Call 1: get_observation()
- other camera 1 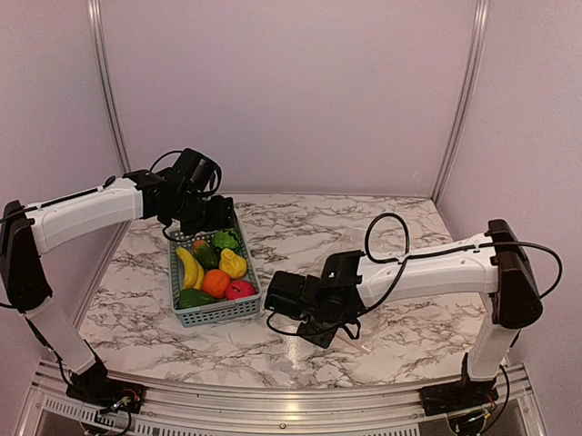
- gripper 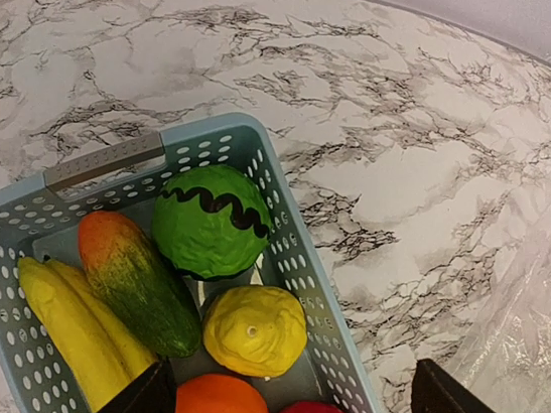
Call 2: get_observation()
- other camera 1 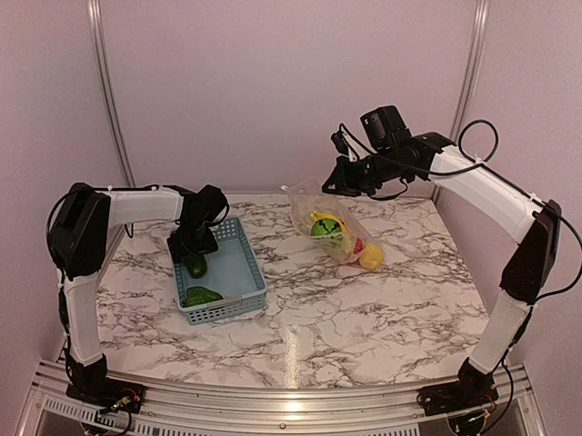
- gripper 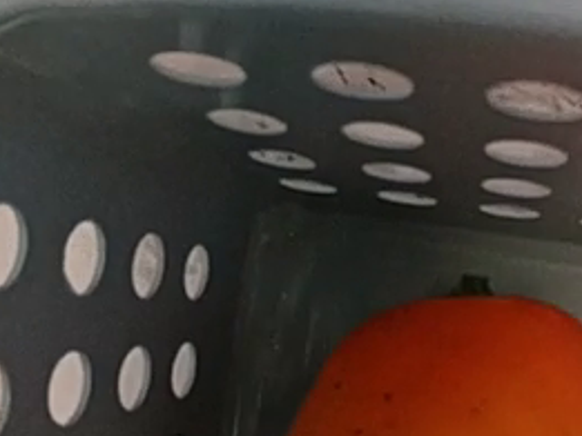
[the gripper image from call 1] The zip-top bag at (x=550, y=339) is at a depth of 34 centimetres.
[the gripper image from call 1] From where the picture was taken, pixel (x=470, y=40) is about 43 centimetres away.
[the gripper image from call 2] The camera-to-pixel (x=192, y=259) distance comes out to 11 centimetres.
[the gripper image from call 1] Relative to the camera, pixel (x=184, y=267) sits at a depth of 20 centimetres.
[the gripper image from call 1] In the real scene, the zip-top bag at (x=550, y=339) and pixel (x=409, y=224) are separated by 30 centimetres, point to point.
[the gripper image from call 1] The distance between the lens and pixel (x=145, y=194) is 26 centimetres.
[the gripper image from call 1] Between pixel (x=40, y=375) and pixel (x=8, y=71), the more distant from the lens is pixel (x=8, y=71).
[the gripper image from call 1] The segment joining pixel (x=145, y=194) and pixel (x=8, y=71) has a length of 22 centimetres.
